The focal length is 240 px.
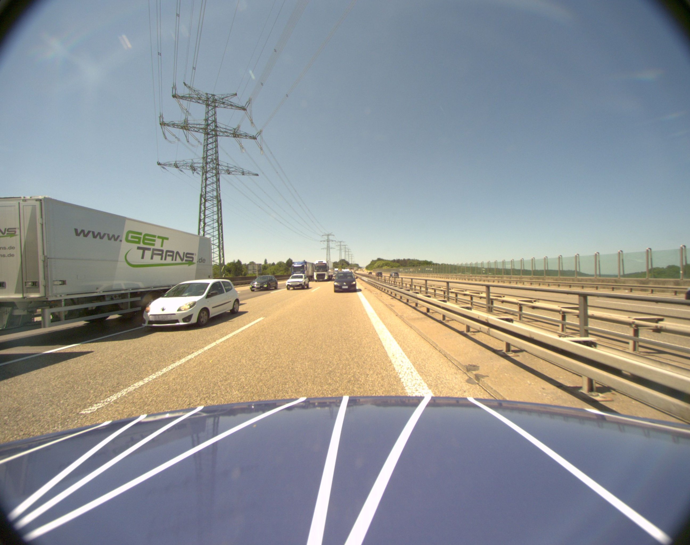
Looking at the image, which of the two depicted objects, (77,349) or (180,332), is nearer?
(77,349)

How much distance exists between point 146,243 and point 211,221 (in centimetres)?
7627

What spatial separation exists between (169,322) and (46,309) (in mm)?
2357

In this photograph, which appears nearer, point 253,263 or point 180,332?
point 180,332

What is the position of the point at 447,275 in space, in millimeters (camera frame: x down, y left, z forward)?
(-31, -24558, 58956)

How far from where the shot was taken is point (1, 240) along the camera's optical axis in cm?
580

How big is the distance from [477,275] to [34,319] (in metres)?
50.8

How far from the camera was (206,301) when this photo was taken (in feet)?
25.9

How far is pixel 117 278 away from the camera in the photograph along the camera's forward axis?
7684 millimetres

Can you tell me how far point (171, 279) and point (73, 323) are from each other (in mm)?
3147

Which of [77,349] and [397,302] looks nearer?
[77,349]

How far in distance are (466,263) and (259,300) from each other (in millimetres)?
45620

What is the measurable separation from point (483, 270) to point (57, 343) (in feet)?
161

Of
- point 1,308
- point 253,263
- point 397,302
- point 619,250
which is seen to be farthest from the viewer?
point 253,263

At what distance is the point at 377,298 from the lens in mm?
14025

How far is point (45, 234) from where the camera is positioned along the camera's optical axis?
584 centimetres

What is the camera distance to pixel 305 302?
45.9 feet

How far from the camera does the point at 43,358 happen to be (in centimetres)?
543

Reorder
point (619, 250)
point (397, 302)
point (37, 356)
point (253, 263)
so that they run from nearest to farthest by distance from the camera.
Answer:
1. point (37, 356)
2. point (397, 302)
3. point (619, 250)
4. point (253, 263)

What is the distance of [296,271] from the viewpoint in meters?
45.1

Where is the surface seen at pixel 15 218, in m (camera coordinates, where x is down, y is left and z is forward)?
(-1.33, 7.81, 5.72)

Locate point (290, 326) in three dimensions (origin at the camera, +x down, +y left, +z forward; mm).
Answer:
(1652, 1811, 7830)

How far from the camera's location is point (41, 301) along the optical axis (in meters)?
5.80
